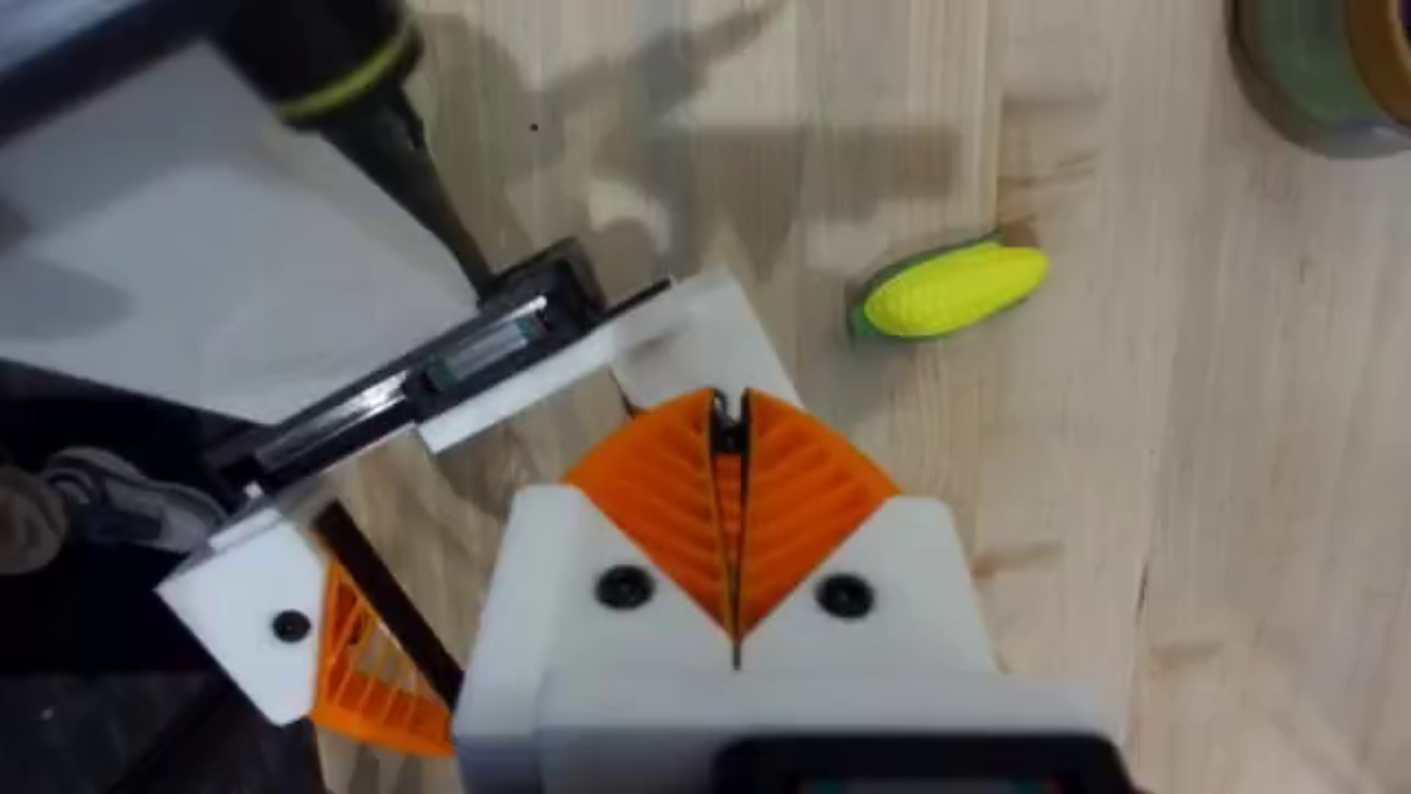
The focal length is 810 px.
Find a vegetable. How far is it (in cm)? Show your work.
Position in the image: (949, 287)
Edge pixels: (847, 316), (1048, 264)
Span in pixels = √((1048 − 847)² + (316 − 264)²) = 208 px
True span ≈ 9.0 cm
Distance = focal length × true span / span in pixels = 810 × 9.0 / 208 = 35.0 cm
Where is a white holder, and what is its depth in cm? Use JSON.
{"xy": [660, 331], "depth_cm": 20.0}
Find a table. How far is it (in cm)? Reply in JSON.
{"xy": [1103, 550], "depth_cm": 41.7}
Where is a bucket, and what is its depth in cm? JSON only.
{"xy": [1334, 65], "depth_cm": 29.6}
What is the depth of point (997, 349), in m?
0.39
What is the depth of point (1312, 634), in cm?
43.0
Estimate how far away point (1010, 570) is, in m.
0.42
